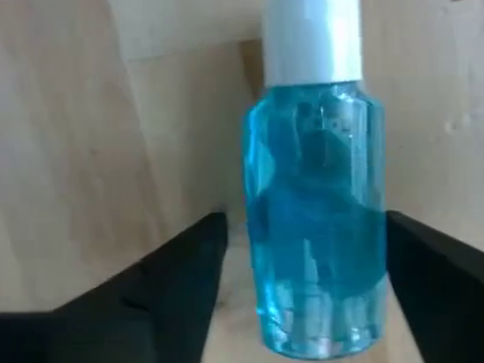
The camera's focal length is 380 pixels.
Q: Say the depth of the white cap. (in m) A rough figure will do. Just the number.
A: 0.07
